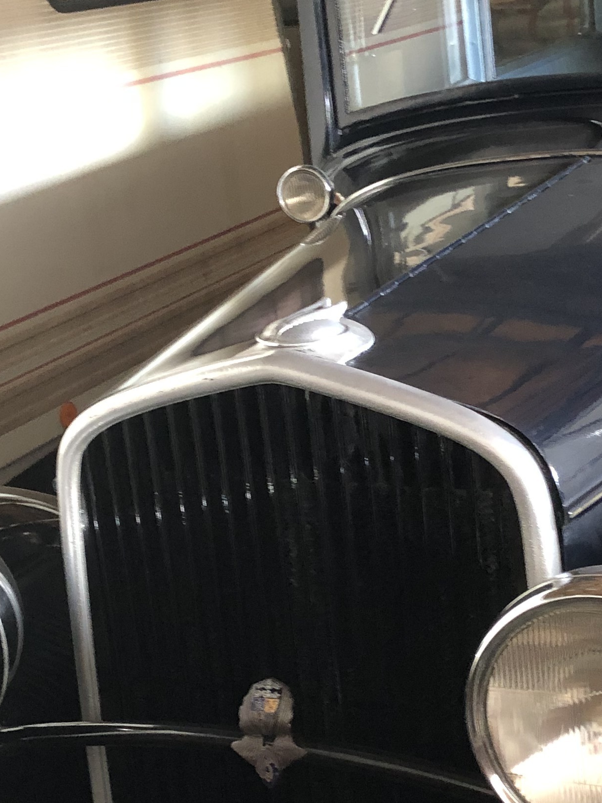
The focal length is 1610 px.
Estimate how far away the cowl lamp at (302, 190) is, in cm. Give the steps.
Opposite edges: (276, 194), (336, 194)
Real size ≈ 10.2 cm
Size in the image = 336 − 276 = 60 px
Depth = focal length × real size / size in the image = 1610 × 10.2 / 60 = 273.7 cm
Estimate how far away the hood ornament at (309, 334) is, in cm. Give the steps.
Opposite edges: (266, 326), (371, 347)
Real size ≈ 10.4 cm
Size in the image = √((371 − 266)² + (347 − 326)²) = 107 px
Depth = focal length × real size / size in the image = 1610 × 10.4 / 107 = 156.5 cm
